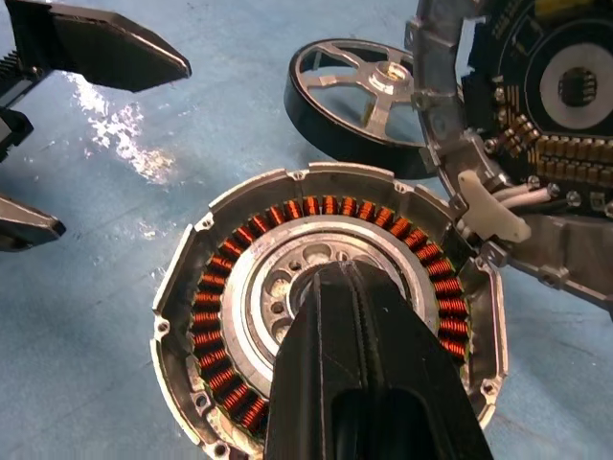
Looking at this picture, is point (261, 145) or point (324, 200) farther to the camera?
point (261, 145)

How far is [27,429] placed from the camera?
119mm

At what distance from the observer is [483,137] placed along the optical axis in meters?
0.100

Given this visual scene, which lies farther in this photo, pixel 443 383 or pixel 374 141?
pixel 374 141

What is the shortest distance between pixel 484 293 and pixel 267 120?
0.436ft

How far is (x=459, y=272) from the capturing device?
0.380 ft

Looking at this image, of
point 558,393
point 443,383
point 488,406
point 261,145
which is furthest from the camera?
point 261,145

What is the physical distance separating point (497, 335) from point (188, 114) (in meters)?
0.174

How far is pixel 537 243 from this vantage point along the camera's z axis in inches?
3.58

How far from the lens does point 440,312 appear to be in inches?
4.20

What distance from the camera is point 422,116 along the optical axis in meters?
0.112

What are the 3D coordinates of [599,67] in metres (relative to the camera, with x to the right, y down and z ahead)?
(0.056, -0.031, 0.071)

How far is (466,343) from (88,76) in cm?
16.7

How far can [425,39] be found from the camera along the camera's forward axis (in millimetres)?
98

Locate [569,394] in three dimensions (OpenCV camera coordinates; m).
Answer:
(0.083, 0.051, 0.116)

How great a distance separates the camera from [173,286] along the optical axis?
0.107 metres

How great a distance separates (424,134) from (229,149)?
0.100 metres

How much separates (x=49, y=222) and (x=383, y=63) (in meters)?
0.145

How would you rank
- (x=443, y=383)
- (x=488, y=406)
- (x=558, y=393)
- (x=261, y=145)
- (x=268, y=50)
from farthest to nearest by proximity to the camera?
1. (x=268, y=50)
2. (x=261, y=145)
3. (x=558, y=393)
4. (x=488, y=406)
5. (x=443, y=383)

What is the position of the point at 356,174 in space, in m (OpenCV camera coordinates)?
(0.019, -0.018, 0.127)

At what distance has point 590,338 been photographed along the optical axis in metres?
0.124

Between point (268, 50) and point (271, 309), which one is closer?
point (271, 309)

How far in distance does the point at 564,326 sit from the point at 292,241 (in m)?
0.097
